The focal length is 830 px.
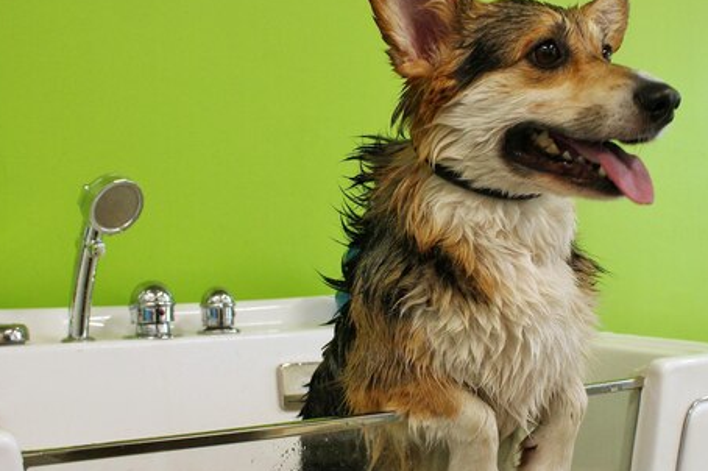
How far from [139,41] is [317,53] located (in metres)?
0.33

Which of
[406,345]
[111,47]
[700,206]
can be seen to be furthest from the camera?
[700,206]

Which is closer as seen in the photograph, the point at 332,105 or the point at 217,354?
the point at 217,354

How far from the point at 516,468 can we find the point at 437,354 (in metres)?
0.14

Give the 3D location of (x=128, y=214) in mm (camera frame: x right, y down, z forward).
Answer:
(-317, -30, 1162)

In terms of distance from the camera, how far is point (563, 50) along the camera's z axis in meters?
0.71

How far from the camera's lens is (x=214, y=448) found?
0.56m

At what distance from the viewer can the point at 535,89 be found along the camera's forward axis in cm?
69

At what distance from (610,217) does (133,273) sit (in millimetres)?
1056

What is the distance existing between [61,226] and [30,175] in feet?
0.31

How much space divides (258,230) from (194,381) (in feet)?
1.13

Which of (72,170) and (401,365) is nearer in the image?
(401,365)

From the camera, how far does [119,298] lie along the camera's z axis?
1.39m

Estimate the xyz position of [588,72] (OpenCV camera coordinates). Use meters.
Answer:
(0.19, -0.13, 0.69)

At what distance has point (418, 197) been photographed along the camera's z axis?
2.27ft

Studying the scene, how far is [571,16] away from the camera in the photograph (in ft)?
2.46

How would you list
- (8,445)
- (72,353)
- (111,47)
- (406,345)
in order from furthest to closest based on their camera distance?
1. (111,47)
2. (72,353)
3. (406,345)
4. (8,445)

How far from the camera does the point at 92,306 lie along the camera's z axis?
1.33m

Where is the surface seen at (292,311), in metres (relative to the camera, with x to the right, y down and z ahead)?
(-0.11, 0.13, 1.44)

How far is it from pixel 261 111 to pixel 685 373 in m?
0.89

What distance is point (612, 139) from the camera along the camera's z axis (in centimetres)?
66

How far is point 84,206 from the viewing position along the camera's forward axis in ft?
3.72

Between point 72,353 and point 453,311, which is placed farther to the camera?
point 72,353
